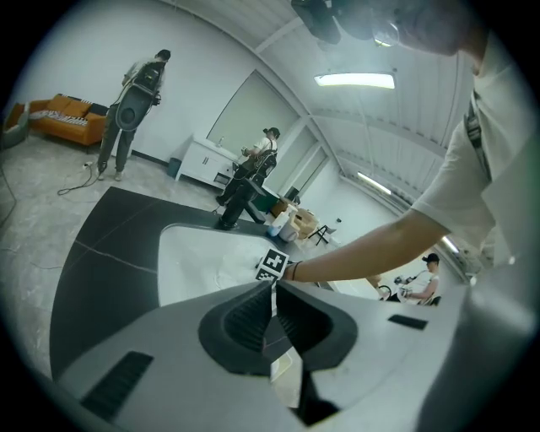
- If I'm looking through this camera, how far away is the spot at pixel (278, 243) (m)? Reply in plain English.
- Around 0.61 m.
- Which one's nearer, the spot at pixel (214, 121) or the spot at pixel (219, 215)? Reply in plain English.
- The spot at pixel (219, 215) is nearer.
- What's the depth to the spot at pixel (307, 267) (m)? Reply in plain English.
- That's 0.31 m.
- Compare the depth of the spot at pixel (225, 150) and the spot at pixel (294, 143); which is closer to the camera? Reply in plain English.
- It's the spot at pixel (225, 150).
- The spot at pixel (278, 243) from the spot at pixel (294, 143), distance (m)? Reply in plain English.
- Straight line: 3.44 m.
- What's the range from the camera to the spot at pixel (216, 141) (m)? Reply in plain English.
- About 2.31 m from the camera.
